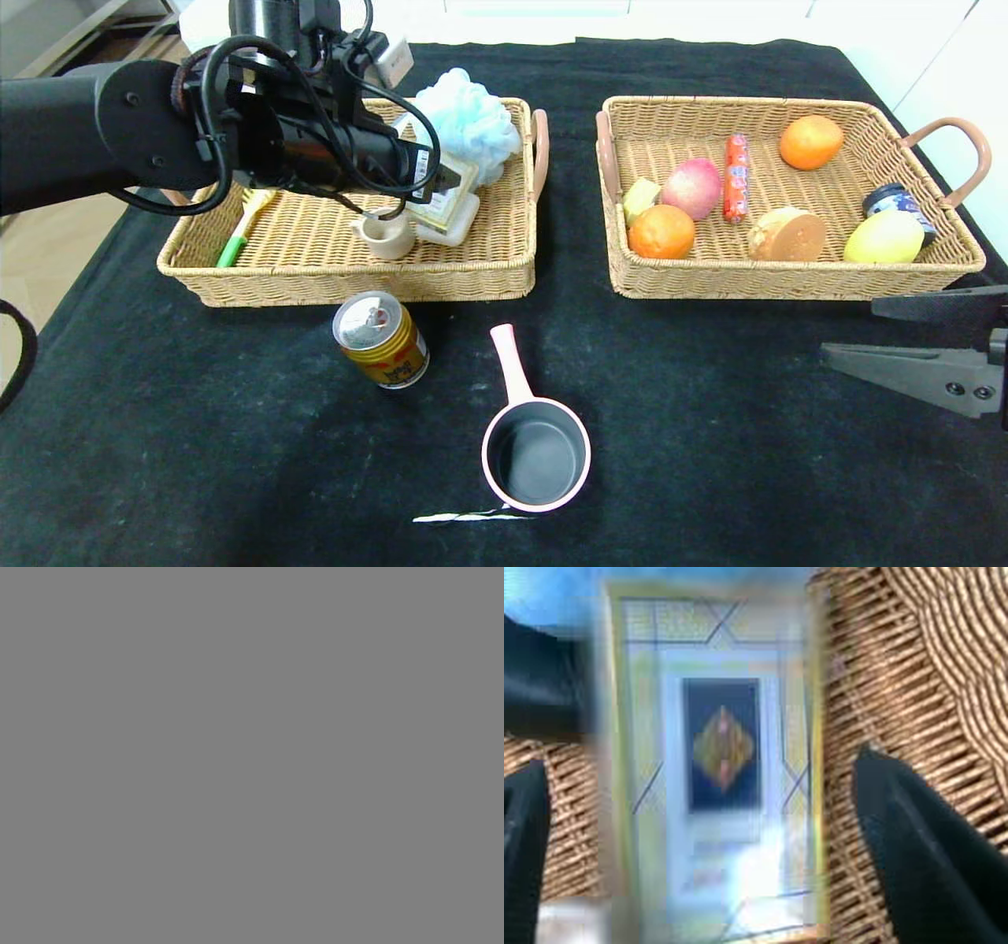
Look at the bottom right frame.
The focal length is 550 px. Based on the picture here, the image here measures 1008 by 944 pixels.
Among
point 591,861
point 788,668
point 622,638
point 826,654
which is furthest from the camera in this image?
point 826,654

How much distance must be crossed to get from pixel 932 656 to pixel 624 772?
0.440ft

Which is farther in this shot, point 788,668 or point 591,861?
point 591,861

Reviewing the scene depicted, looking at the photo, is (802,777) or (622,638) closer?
(622,638)

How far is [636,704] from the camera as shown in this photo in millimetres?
144

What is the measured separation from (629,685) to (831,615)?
0.107m

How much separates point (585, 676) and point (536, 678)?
0.018 m

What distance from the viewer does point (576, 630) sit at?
150mm

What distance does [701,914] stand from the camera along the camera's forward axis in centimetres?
15.3

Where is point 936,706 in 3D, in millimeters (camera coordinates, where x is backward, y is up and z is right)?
(-224, 18, 66)

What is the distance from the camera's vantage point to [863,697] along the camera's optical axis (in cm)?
22.1

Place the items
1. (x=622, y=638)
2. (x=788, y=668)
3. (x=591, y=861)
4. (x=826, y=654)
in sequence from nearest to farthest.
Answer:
1. (x=622, y=638)
2. (x=788, y=668)
3. (x=591, y=861)
4. (x=826, y=654)

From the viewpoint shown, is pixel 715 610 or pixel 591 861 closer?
pixel 715 610

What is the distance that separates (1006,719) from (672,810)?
12.2cm

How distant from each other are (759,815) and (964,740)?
0.101 meters

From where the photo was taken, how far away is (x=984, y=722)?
21.3 cm

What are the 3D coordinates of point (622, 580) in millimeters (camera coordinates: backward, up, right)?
(-141, 45, -34)

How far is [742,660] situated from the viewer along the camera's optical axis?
0.516 ft

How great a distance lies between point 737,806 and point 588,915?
0.061 meters

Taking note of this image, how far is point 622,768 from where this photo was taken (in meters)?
0.143

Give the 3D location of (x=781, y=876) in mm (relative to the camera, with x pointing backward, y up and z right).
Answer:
(-162, -35, 7)

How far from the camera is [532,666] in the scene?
16.8cm

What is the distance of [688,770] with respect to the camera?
15.0cm
